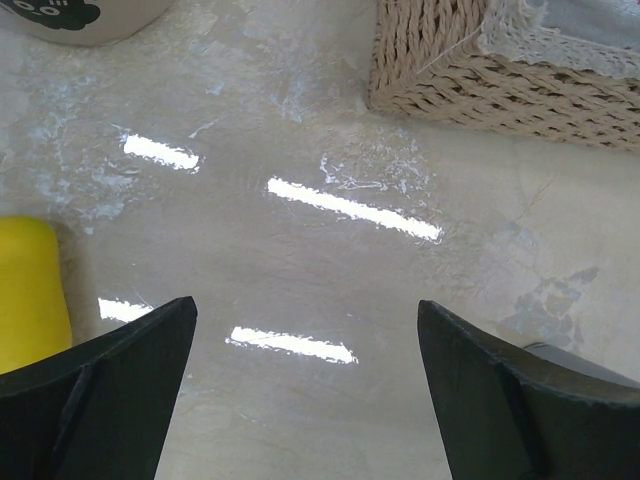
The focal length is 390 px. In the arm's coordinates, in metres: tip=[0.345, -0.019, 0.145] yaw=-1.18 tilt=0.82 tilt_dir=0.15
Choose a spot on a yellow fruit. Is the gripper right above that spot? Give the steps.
Yellow fruit: pixel (34, 315)
Spot straight below the gripper: (267, 267)
Offset right in the picture ~ -0.128 m
Offset up in the picture ~ -0.017 m
Picture right, in the arm's axes = (cos(yaw), sin(yaw)) = (cos(-1.18), sin(-1.18)) = (0.381, -0.925)
Picture up, in the arm's axes = (-sin(yaw), cos(yaw)) = (0.925, 0.381)
Move = offset right * picture right + offset up * picture up = -0.128 * (0.381, -0.925) + (-0.017) * (0.925, 0.381) = (-0.064, 0.112) m
Target = tip + move = (0.345, -0.019) + (-0.064, 0.112) = (0.281, 0.093) m
Distance to move = sqrt((-0.064)**2 + 0.112**2) = 0.129 m
Lined up (within 0.02 m)? 0.129 >= 0.02, so no
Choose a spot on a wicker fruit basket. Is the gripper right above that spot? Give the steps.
Wicker fruit basket: pixel (432, 74)
Spot straight below the gripper: (267, 267)
Offset right in the picture ~ 0.078 m
Offset up in the picture ~ 0.110 m
Picture right, in the arm's axes = (cos(yaw), sin(yaw)) = (cos(-1.18), sin(-1.18)) = (0.381, -0.925)
Picture up, in the arm's axes = (-sin(yaw), cos(yaw)) = (0.925, 0.381)
Move = offset right * picture right + offset up * picture up = 0.078 * (0.381, -0.925) + 0.110 * (0.925, 0.381) = (0.131, -0.030) m
Target = tip + move = (0.345, -0.019) + (0.131, -0.030) = (0.476, -0.049) m
Distance to move = sqrt(0.131**2 + (-0.030)**2) = 0.134 m
Lined up (within 0.02 m)? 0.134 >= 0.02, so no
